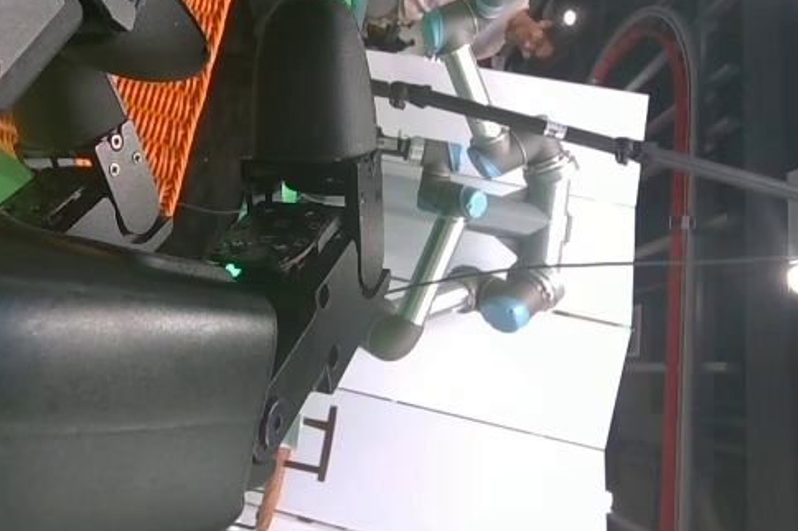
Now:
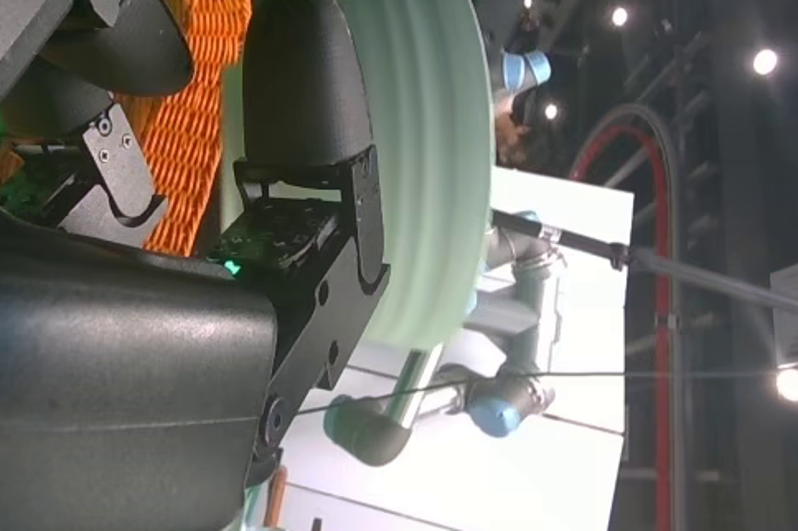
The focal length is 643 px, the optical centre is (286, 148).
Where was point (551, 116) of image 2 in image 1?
[570, 22]
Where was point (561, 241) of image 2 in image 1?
[566, 138]
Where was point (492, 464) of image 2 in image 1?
[501, 358]
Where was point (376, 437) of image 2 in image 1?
[390, 334]
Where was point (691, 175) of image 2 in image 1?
[712, 77]
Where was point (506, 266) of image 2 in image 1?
[518, 170]
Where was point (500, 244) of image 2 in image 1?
[511, 149]
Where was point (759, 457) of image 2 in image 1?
[765, 348]
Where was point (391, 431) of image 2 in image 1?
[404, 328]
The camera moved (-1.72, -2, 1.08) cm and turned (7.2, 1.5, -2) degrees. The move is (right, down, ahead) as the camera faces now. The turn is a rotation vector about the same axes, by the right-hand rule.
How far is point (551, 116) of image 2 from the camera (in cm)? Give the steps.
In image 1: (570, 22)
Lens distortion: small
Corrected for the turn = (570, 22) rotated by (-7.2, -1.5, 2) degrees = (549, 115)
Parallax in x = 549 - 551 = -2 px, too small to triangulate
Estimated depth ~ 524.9 cm
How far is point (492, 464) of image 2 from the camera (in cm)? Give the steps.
In image 1: (501, 358)
Lens distortion: small
Corrected for the turn = (501, 358) rotated by (-7.2, -1.5, 2) degrees = (484, 457)
Parallax in x = 484 - 492 = -8 px, too small to triangulate
Estimated depth ~ 180.0 cm
